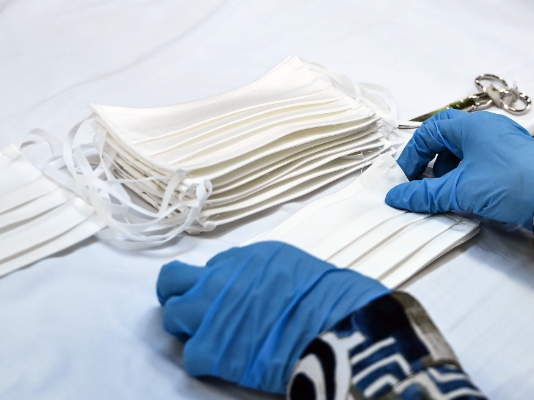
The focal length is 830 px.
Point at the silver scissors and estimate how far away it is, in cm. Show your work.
Position in the image: (486, 99)
Opposite edges: (398, 126), (525, 94)
Size in pixels = sqrt((525 - 398)^2 + (126 - 94)^2) = 131 px
Real size: about 11.3 cm
Distance from the camera = focal length * real size / size in pixels = 830 * 11.3 / 131 = 71.6 cm
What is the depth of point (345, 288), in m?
0.451
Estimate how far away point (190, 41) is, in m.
0.743
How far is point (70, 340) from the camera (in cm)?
47.7
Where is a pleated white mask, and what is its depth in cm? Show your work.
Position in the image: (373, 228)
Opposite edges: (253, 239), (472, 235)
Size in pixels = sqrt((472 - 253)^2 + (239 - 235)^2) = 219 px
Real size: about 14.4 cm
Distance from the camera = focal length * real size / size in pixels = 830 * 14.4 / 219 = 54.6 cm
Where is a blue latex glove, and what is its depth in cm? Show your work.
Position in the image: (256, 309)
Opposite edges: (165, 326), (385, 287)
Size in pixels = sqrt((385 - 165)^2 + (326 - 287)^2) = 223 px
Real size: about 12.2 cm
Distance from the camera = focal length * real size / size in pixels = 830 * 12.2 / 223 = 45.4 cm
